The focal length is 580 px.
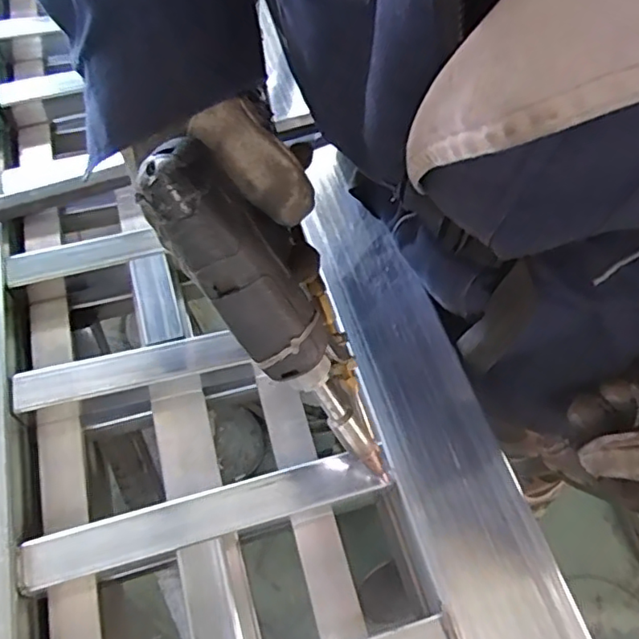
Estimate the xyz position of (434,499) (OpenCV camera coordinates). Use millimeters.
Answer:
(75, 118, 386)

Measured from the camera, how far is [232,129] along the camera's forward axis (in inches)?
11.79

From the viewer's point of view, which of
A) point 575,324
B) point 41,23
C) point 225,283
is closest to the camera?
point 225,283

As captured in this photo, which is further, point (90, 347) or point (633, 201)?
point (90, 347)

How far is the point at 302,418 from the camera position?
446 millimetres

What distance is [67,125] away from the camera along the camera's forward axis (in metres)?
0.595

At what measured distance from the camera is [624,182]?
0.205 metres

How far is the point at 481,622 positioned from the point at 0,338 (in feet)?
1.230

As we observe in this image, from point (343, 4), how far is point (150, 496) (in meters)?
0.457

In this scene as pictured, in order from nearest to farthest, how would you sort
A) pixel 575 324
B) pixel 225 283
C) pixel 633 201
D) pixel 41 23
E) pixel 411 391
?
1. pixel 633 201
2. pixel 225 283
3. pixel 575 324
4. pixel 411 391
5. pixel 41 23

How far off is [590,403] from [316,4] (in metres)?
0.318

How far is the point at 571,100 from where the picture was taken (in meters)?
0.161

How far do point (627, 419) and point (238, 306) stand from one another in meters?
0.285

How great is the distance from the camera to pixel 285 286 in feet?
1.006

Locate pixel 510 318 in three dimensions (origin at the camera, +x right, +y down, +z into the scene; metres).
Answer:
(0.123, -0.001, 0.379)

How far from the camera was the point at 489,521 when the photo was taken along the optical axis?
1.249ft

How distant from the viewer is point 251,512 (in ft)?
1.253

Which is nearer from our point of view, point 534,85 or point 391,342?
point 534,85

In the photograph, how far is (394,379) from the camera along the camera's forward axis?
427mm

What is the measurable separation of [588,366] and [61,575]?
0.371 meters

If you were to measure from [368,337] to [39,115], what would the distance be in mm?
407

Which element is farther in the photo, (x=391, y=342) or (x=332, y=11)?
(x=391, y=342)

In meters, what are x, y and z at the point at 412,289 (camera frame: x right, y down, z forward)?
(0.075, -0.024, 0.472)
